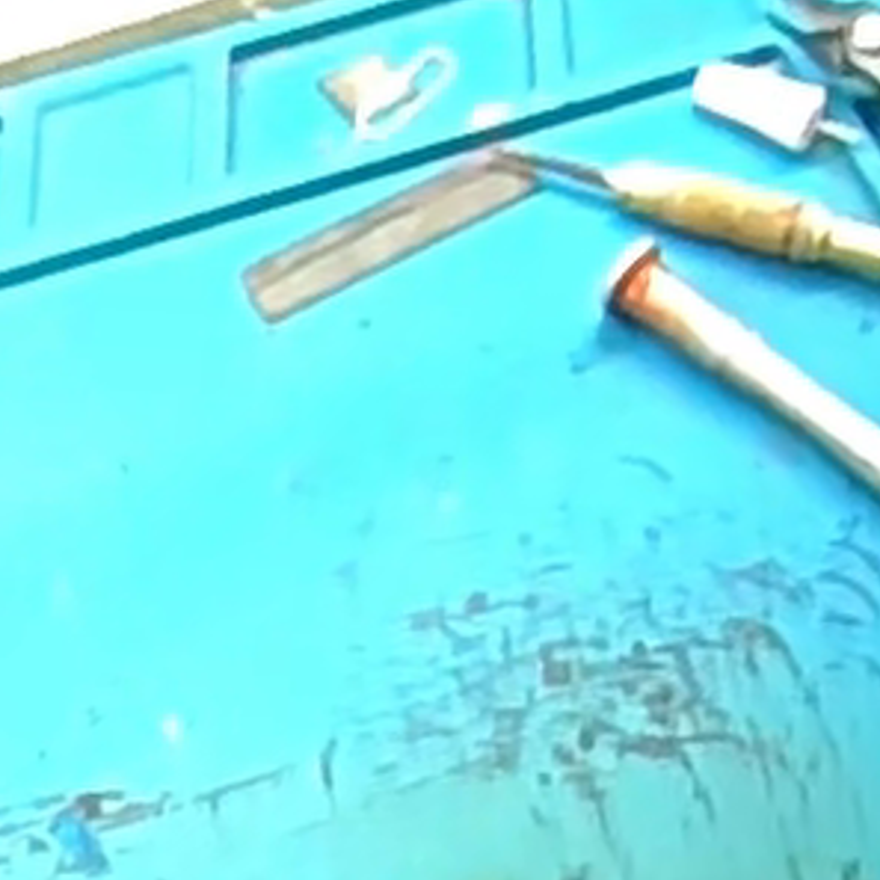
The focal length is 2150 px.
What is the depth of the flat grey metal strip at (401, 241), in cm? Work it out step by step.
Edges: (250, 302), (529, 161)
True span ≈ 5.5 cm
Apparent span = √((529 − 250)² + (302 − 161)²) = 313 px
Distance = focal length × true span ÷ apparent span = 2150 × 5.5 ÷ 313 = 37.8 cm
